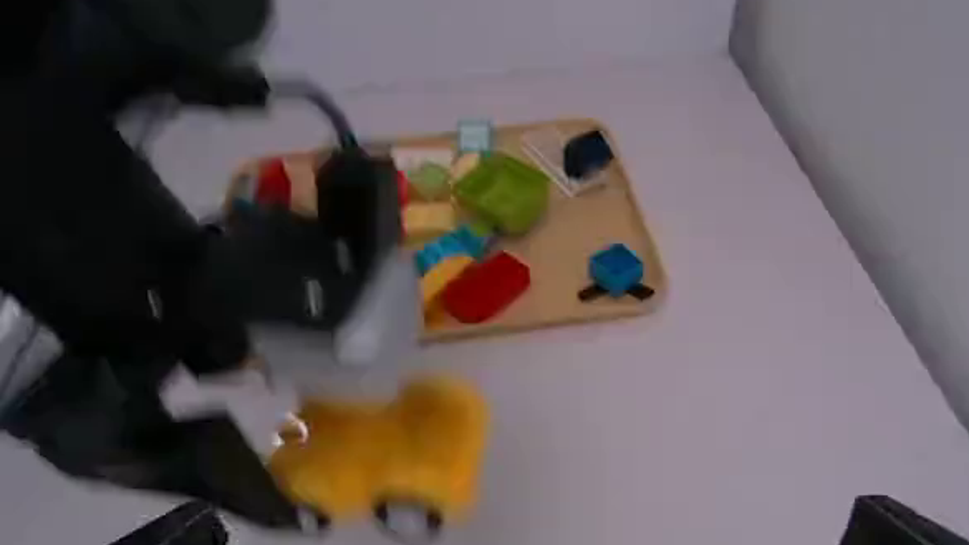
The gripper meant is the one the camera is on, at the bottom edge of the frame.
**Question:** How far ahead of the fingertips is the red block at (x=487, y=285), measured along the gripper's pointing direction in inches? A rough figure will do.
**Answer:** 15

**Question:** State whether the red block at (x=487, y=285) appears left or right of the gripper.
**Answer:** left

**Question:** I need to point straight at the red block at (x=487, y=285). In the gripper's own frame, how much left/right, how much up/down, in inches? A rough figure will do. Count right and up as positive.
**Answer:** [-1, -5]

